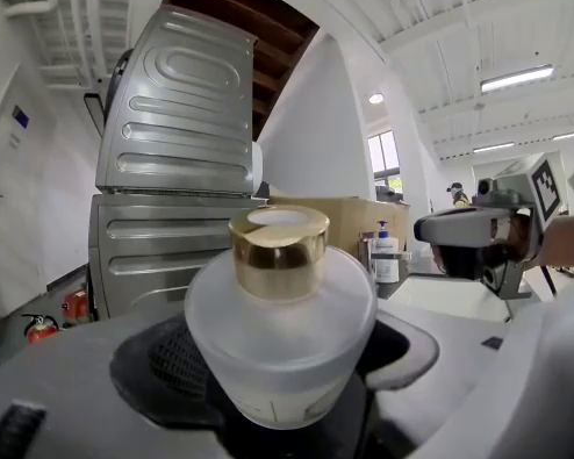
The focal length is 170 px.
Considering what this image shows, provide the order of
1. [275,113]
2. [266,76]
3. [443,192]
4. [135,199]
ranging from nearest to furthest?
[135,199]
[266,76]
[275,113]
[443,192]

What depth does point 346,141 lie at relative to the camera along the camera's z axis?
3.713ft

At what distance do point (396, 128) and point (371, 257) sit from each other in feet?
5.895

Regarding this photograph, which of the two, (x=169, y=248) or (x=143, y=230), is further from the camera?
(x=169, y=248)

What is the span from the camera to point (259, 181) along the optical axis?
2.157ft

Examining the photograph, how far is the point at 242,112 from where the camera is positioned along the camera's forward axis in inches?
21.61

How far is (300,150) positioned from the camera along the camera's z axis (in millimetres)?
1476

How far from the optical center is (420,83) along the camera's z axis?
5.366 ft

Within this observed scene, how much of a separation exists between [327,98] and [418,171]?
1.122 meters

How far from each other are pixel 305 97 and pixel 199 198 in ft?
5.010

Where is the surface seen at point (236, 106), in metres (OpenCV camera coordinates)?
(-0.184, -0.448, 0.531)

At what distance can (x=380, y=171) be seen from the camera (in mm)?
5744

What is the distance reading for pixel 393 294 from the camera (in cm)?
43.5

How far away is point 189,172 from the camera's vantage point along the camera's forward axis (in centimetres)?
45.0

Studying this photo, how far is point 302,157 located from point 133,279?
4.759ft

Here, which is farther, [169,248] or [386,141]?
[386,141]

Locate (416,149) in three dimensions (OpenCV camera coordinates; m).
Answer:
(1.301, -0.761, 1.408)

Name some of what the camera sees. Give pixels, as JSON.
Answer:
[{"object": "bottle", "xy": [280, 329]}]
